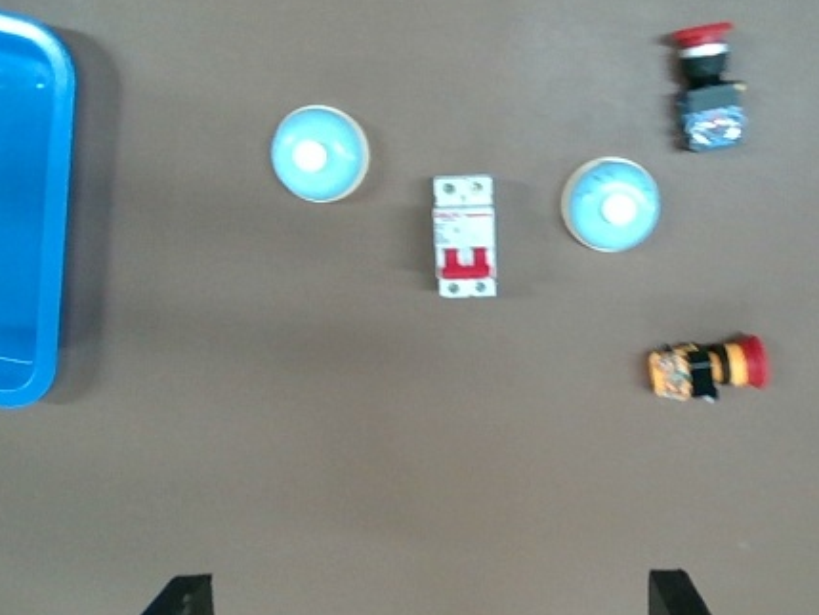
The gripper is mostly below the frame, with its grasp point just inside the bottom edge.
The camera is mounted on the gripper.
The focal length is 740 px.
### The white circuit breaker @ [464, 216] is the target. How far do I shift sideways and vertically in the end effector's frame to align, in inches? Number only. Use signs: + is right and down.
0.2, -3.4

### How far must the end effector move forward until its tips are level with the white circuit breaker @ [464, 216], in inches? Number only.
11.8

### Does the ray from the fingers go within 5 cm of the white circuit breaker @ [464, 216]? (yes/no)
no

